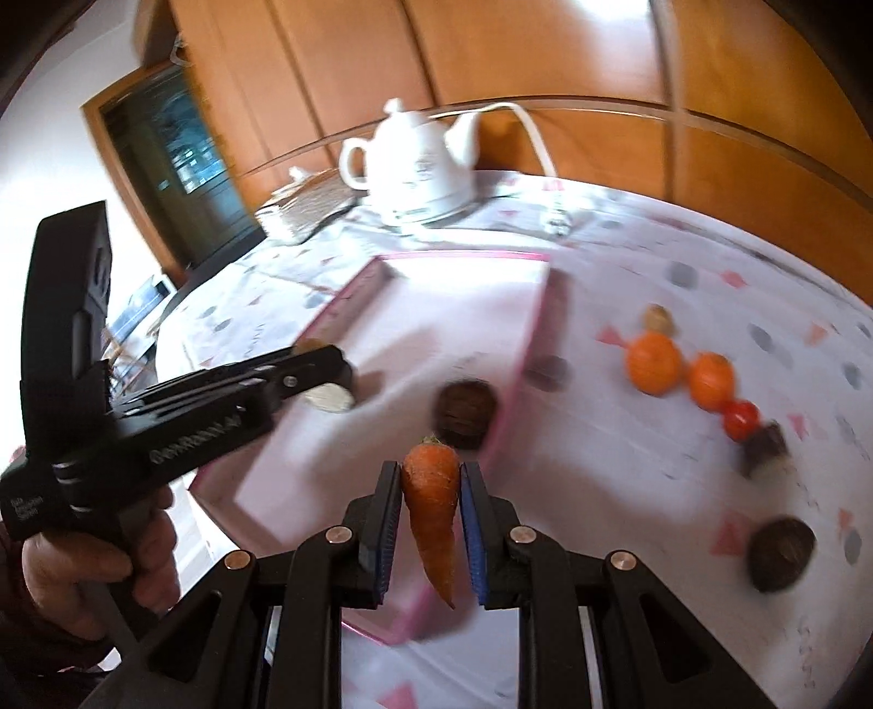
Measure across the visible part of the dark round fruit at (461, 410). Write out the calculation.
Real size: about 3.4 cm
Edge pixels: (436, 400), (490, 423)
Size in pixels = sqrt((490 - 436)^2 + (423 - 400)^2) = 59 px
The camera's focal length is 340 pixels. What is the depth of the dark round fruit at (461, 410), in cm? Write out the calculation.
Depth = focal length * real size / size in pixels = 340 * 3.4 / 59 = 19.6 cm
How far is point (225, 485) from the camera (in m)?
0.220
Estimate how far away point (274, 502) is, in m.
0.205
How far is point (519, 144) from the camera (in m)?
0.401
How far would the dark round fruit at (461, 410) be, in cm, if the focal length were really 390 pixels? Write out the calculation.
Depth = focal length * real size / size in pixels = 390 * 3.4 / 59 = 22.5 cm
